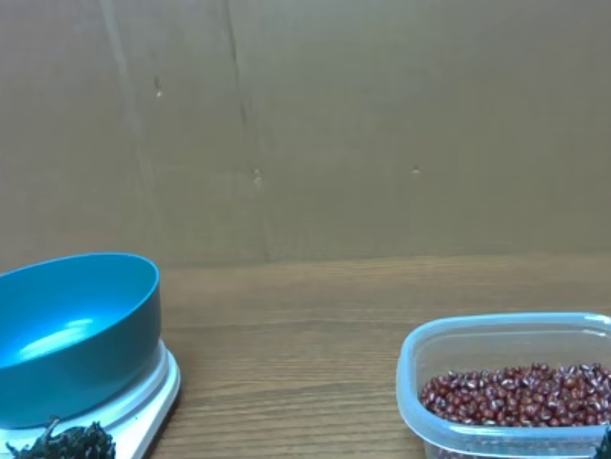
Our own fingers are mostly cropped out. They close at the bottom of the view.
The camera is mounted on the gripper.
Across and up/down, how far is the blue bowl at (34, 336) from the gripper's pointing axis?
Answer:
Left 27.5 centimetres and down 15.0 centimetres
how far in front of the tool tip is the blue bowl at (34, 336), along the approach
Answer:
Roughly 28.1 centimetres
